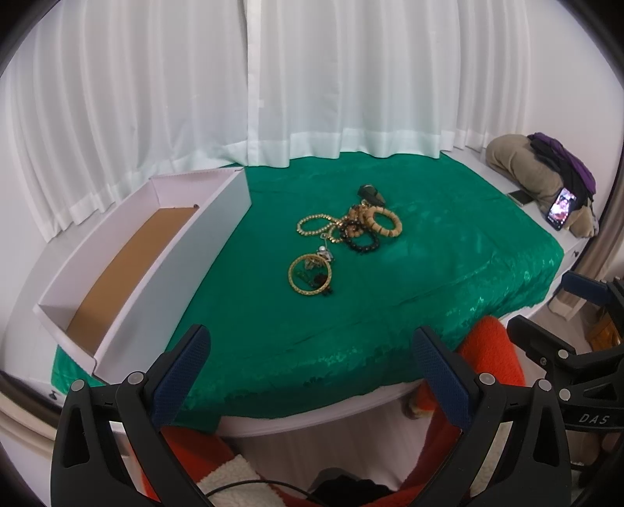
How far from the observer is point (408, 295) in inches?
13.32

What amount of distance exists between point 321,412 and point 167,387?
0.770 meters

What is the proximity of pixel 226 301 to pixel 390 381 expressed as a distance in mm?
307

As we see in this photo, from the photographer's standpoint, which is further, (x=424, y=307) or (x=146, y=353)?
(x=424, y=307)

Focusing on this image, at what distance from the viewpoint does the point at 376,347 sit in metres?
0.287

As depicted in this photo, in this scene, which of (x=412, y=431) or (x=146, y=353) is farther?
(x=412, y=431)

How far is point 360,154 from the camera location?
0.777 meters

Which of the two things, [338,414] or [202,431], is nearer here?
[202,431]

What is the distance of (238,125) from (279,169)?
8.40 inches

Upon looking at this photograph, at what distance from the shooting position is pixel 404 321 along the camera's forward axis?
30.5 cm

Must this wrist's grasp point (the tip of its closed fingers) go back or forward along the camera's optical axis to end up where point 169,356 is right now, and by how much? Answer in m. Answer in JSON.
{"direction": "back", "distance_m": 0.054}

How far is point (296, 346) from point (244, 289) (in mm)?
136

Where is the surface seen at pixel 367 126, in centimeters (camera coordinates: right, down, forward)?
(20.0, -45.1, 71.7)

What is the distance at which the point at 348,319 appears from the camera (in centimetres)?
31.9

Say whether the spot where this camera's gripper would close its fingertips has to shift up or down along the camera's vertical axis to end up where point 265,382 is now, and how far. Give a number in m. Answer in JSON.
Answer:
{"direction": "down", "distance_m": 0.120}

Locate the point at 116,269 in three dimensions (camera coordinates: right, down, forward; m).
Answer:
(-0.444, 0.025, 0.424)

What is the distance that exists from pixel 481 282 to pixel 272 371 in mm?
359

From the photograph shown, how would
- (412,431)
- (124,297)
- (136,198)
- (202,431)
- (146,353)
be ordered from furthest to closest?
(412,431) > (136,198) > (124,297) > (202,431) > (146,353)

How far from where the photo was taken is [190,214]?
0.559m

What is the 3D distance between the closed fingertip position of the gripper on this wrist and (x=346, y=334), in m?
0.188

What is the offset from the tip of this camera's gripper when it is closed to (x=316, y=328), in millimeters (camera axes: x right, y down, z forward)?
(10, 58, 183)

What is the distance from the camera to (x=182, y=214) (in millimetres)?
561

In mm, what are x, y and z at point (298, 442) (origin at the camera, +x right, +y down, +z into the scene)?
(-38, 638, 657)

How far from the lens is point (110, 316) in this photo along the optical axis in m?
0.332

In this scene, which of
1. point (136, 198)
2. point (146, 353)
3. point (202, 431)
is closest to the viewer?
point (146, 353)

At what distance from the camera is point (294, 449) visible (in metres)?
0.635

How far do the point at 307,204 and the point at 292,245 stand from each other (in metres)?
0.146
